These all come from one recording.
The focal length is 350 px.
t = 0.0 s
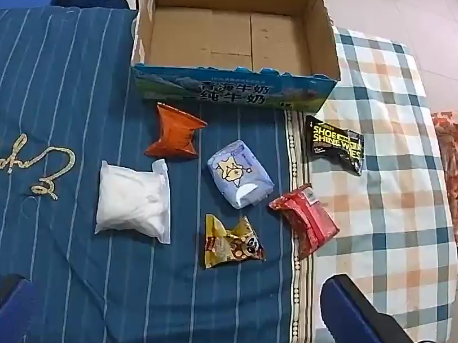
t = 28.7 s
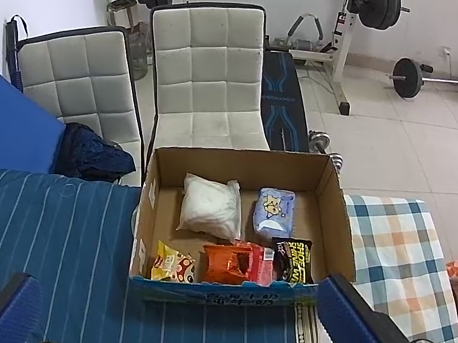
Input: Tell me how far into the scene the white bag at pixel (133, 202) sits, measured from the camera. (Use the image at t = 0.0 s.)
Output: ~485 millimeters
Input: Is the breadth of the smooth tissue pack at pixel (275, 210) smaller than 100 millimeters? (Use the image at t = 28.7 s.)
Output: Yep
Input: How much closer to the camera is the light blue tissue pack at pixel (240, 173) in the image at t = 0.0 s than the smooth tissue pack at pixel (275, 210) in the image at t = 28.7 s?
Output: 80 millimeters
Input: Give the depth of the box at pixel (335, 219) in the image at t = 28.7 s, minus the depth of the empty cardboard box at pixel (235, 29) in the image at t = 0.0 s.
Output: -102 millimeters
